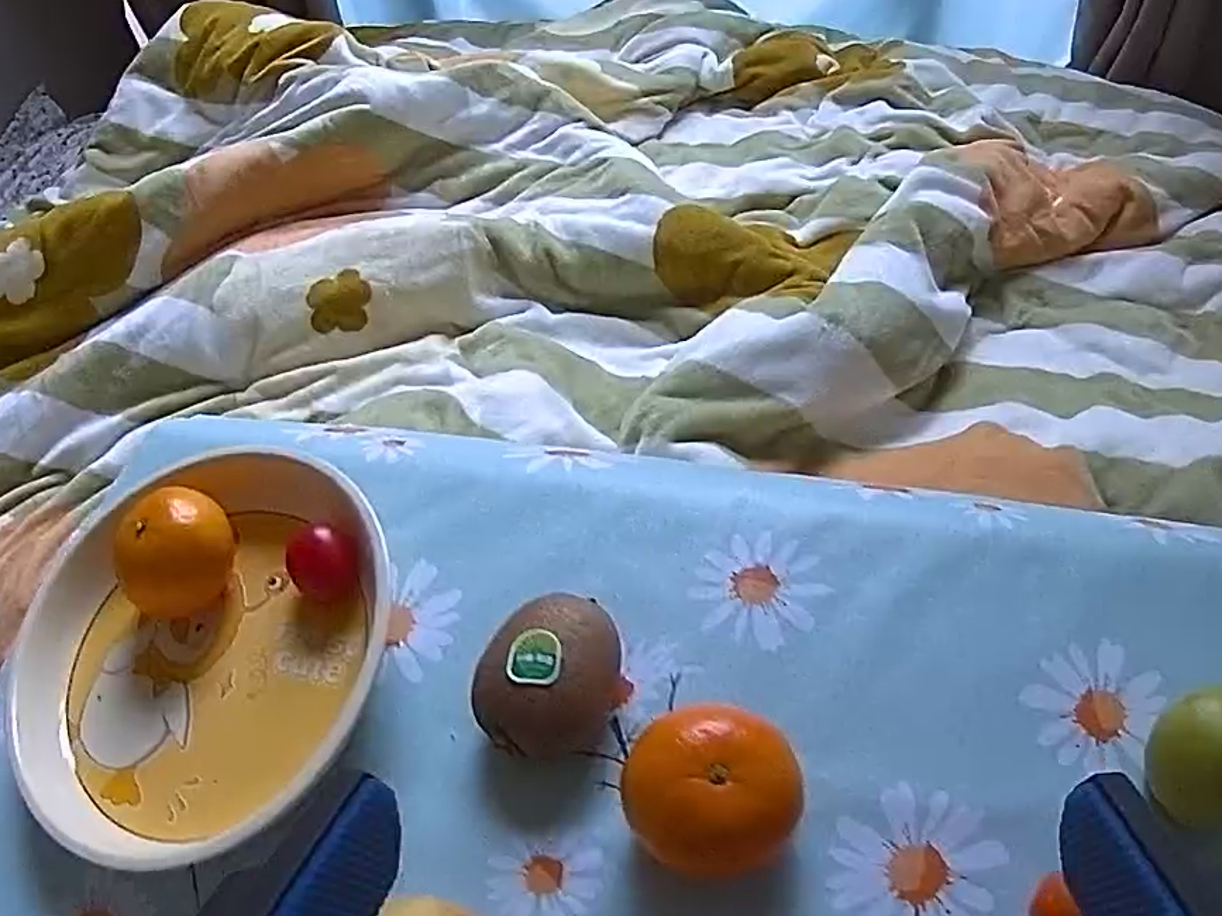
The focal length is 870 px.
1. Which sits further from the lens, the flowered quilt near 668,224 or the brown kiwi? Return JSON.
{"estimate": "flowered quilt"}
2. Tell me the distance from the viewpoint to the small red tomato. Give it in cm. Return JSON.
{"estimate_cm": 32.8}
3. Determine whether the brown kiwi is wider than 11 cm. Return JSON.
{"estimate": false}
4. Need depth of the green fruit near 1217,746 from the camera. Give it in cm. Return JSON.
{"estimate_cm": 25.6}
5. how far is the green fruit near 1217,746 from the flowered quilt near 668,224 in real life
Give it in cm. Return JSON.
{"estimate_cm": 62.0}
